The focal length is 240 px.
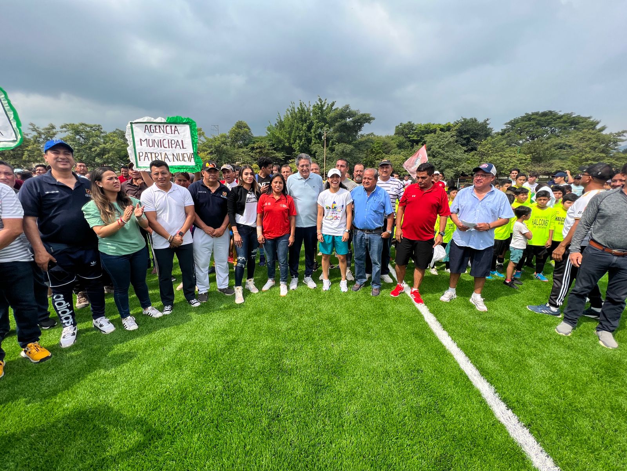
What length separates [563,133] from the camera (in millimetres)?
62656

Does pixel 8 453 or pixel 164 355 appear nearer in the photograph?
pixel 8 453

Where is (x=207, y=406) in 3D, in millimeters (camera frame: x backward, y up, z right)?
(-2225, -1556, -972)

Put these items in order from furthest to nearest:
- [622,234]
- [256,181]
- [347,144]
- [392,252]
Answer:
[347,144] > [392,252] > [256,181] > [622,234]

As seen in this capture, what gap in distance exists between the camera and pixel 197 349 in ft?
9.84

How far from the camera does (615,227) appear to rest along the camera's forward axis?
2.91 meters

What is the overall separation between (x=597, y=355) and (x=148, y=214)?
6.04m

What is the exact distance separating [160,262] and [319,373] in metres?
2.86

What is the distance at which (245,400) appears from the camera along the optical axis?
2.29m

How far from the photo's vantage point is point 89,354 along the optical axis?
2906 millimetres

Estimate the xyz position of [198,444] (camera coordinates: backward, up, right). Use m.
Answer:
(-1.90, -1.63, -0.90)

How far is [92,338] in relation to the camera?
3.21 meters

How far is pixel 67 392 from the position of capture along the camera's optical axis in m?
2.36

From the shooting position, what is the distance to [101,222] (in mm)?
2959

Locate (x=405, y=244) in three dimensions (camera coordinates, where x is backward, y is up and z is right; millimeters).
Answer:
(-4297, -156, 1622)

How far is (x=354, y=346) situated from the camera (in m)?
3.05

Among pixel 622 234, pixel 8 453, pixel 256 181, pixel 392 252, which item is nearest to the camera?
pixel 8 453

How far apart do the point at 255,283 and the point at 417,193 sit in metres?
3.55

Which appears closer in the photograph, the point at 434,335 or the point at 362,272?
the point at 434,335

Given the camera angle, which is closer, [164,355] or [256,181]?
[164,355]

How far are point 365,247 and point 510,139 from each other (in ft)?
275

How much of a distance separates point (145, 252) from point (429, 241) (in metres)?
4.40

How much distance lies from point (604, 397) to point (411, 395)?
1.85 meters
